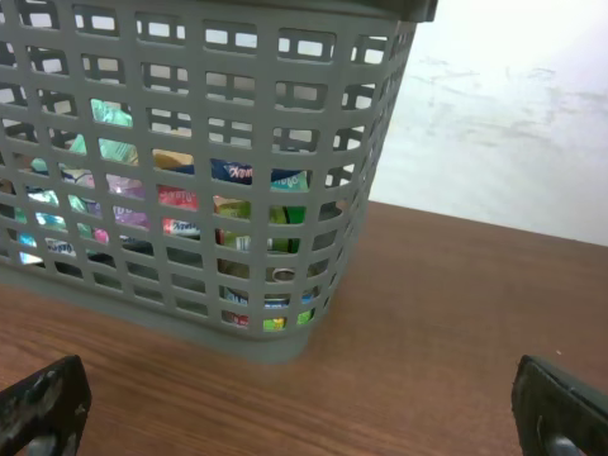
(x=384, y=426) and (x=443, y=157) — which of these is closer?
(x=384, y=426)

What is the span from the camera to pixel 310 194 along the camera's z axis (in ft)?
0.753

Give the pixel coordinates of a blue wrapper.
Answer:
(234, 171)

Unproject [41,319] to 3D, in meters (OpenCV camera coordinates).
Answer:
(-0.225, 0.079, 0.349)

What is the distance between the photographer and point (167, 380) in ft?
1.002

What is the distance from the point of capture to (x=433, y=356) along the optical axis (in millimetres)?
352

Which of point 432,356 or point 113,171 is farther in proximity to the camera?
point 432,356

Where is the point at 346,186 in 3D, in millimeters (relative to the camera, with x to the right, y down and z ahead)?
(25, -24, 240)

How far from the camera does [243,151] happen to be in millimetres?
216

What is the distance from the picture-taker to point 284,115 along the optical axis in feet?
0.656

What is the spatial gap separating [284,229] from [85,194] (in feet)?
0.440

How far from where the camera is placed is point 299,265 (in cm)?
26.2

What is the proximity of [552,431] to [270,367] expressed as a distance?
268mm

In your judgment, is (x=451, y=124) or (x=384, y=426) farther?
(x=451, y=124)

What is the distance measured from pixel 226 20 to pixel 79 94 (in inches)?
4.01

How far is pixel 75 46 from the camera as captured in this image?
0.684ft

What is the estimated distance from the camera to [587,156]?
0.522 metres

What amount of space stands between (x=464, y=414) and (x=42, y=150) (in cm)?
34.2
